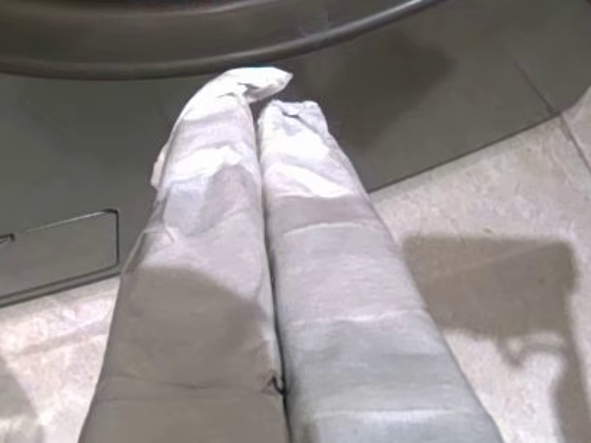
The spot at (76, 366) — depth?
743 millimetres
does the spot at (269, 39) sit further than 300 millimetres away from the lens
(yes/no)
yes
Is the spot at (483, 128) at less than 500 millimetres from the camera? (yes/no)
no
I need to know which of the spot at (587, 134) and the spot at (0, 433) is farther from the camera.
the spot at (587, 134)
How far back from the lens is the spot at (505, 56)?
688 millimetres
